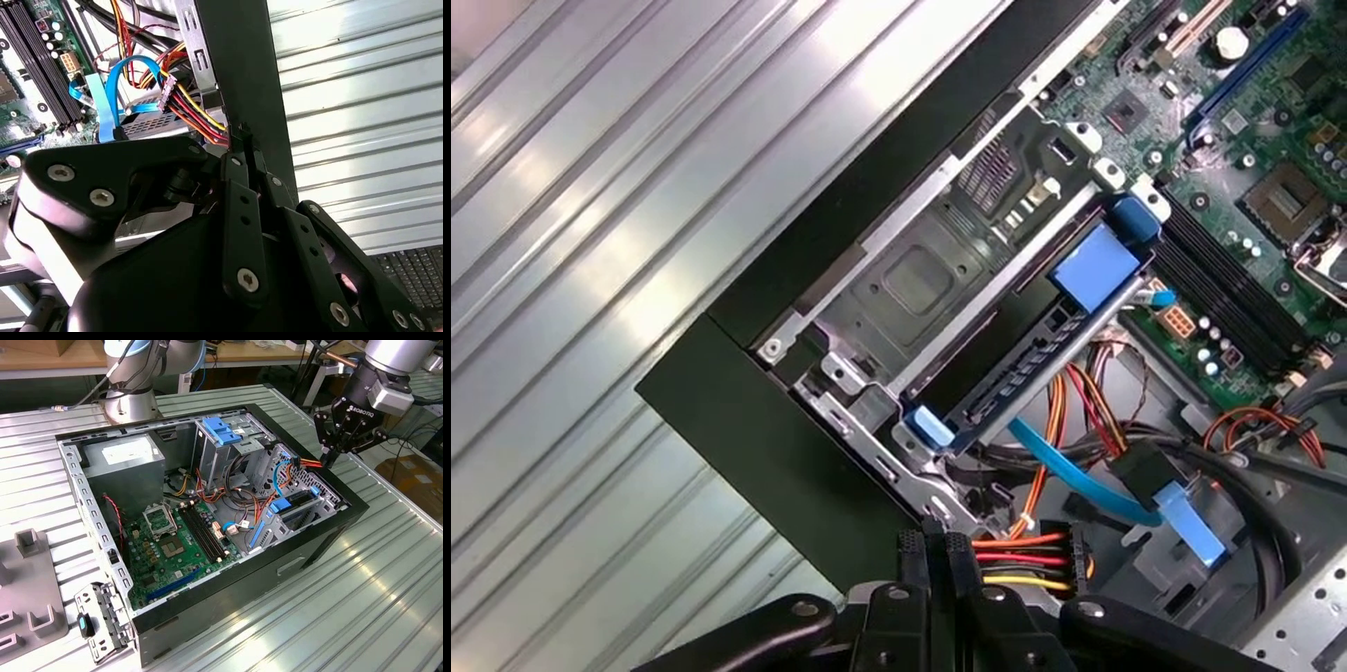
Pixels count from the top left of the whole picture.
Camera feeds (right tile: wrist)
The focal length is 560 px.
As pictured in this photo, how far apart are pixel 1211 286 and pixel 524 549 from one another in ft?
1.538

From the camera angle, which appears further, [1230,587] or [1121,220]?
[1230,587]

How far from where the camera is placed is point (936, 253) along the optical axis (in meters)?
0.357

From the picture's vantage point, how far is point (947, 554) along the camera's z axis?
0.134 metres

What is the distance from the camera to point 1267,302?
337 mm

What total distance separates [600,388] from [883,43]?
29.2 centimetres

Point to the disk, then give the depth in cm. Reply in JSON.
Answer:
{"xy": [1031, 369], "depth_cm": 21.0}

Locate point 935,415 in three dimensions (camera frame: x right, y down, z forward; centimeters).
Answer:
(1.3, 2.6, 19.9)

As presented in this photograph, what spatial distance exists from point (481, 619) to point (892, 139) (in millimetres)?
405

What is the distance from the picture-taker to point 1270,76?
344 mm

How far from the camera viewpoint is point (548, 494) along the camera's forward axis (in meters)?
0.359

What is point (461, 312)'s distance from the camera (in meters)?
0.358

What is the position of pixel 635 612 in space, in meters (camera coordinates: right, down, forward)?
(-0.173, 0.176, 0.358)

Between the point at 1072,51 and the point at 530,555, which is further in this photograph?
the point at 530,555

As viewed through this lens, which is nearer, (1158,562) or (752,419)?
(752,419)

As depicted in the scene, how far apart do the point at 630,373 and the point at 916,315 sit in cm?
19.1

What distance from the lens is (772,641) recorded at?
3.57 inches

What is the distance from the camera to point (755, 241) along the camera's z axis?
360mm
